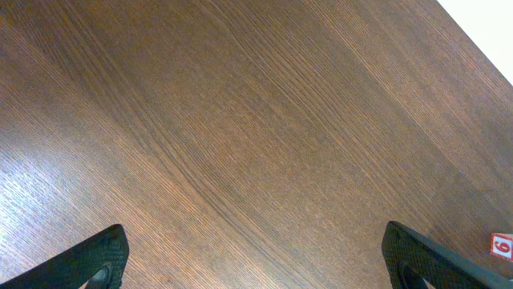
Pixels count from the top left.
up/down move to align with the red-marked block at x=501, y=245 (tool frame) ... Down: 20.1 centimeters
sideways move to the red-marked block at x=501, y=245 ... Right: 32.9 centimeters
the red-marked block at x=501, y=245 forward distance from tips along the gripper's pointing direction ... 18.3 centimeters
